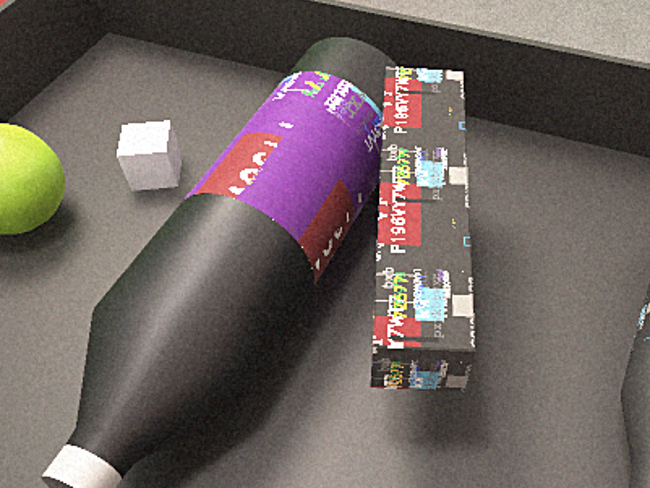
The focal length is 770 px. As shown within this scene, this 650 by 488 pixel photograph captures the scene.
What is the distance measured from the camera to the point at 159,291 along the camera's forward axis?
1.244 feet

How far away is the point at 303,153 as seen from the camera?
0.441 metres

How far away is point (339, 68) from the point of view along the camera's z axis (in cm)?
48.5

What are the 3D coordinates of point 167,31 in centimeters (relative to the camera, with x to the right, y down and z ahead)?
(-12.8, -17.6, 66.5)

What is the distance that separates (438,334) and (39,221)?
0.301 metres

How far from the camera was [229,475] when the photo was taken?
40.5 cm

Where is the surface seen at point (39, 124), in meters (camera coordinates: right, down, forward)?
(-0.216, -0.091, 0.623)

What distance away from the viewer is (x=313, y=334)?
45.9cm

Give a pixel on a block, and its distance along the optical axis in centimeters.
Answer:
[149,156], 53.8 centimeters

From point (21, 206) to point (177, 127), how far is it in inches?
5.55

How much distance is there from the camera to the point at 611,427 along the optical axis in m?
0.393

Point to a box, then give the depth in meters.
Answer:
(423, 235), 0.375 meters

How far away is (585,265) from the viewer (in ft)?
1.537

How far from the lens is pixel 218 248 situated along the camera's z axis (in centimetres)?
39.6
